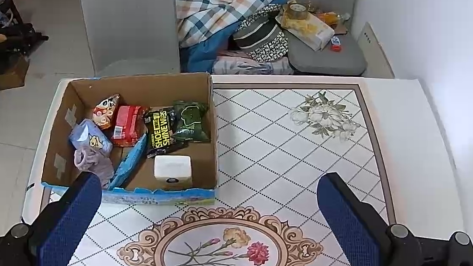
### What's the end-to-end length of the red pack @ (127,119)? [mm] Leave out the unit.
99

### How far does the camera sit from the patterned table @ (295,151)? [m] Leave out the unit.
0.57

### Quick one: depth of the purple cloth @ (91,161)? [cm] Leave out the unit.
45

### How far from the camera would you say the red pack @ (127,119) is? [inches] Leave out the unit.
23

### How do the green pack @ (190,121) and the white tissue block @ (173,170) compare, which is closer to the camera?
white tissue block

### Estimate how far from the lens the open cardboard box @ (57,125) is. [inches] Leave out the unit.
20

